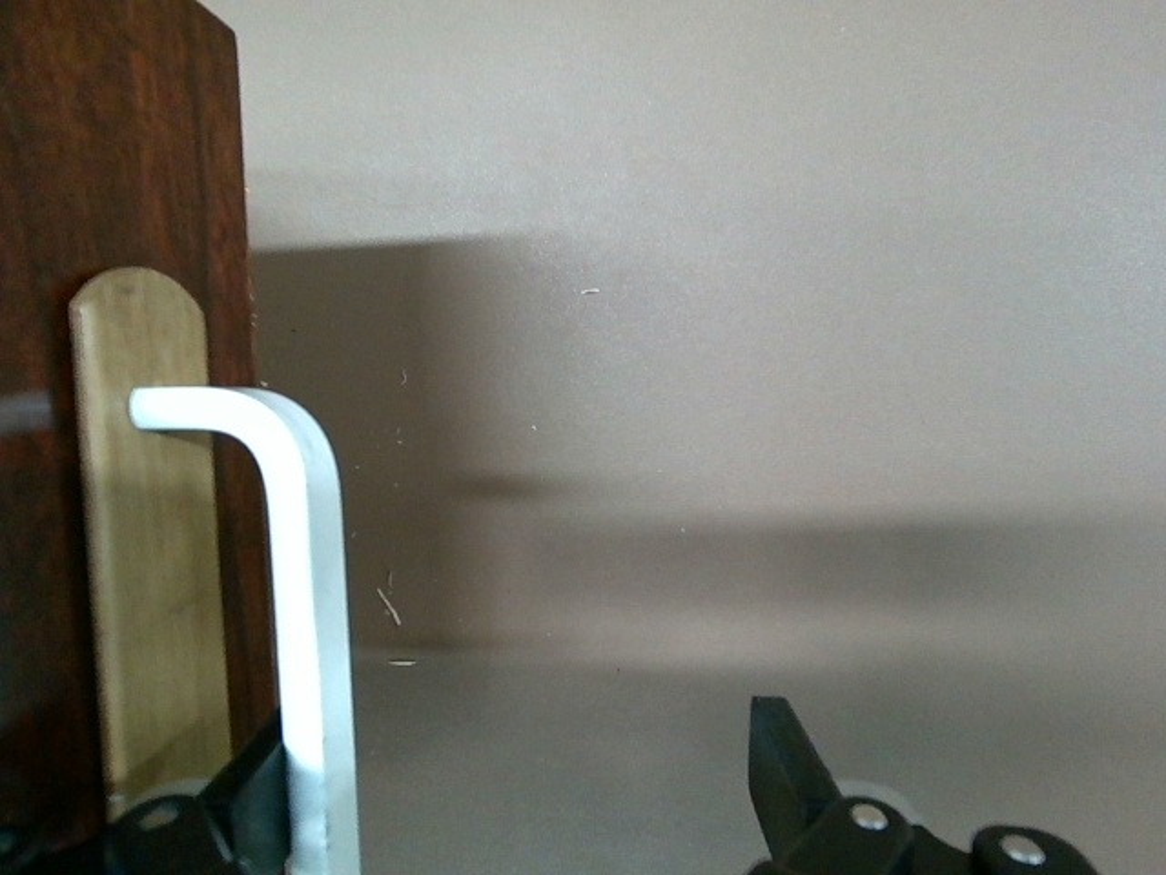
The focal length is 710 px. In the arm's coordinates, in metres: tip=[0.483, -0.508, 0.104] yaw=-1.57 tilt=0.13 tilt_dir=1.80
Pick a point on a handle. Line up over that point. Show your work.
Handle: pixel (301, 602)
Spot straight below the gripper: (599, 571)
Offset right in the picture: about -0.032 m
Offset up in the picture: about 0.042 m (measured parallel to the ground, though from here the point appears below the landing spot)
Picture right, in the arm's axes = (cos(yaw), sin(yaw)) = (cos(-1.57), sin(-1.57)) = (0.001, -1.000)
Picture up, in the arm's axes = (-sin(yaw), cos(yaw)) = (1.000, 0.001)
Move = offset right * picture right + offset up * picture up = -0.032 * (0.001, -1.000) + 0.042 * (1.000, 0.001) = (0.042, 0.032) m
New position = tip + move = (0.483, -0.508) + (0.042, 0.032) = (0.525, -0.476) m
Length of the move = sqrt(0.042^2 + 0.032^2) = 0.053 m
Lined up before the move (within 0.02 m)? 0.053 >= 0.02, so no
